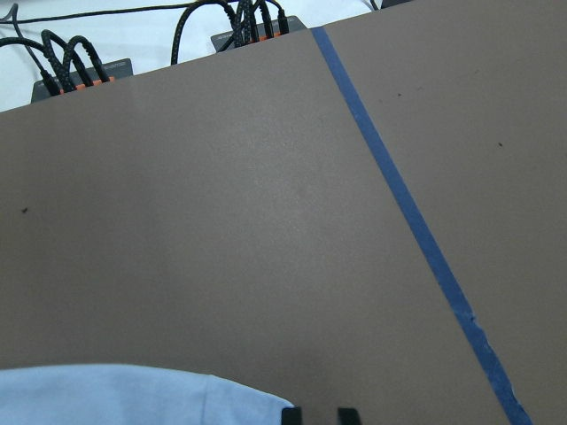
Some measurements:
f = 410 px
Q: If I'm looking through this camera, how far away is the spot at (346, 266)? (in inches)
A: 9.1in
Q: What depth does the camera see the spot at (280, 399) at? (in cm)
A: 20.3cm
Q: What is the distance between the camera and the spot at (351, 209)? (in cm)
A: 24.7cm
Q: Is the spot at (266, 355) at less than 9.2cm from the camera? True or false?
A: false
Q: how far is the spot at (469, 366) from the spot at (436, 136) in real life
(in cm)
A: 14.2cm
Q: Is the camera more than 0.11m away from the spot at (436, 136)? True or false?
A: true
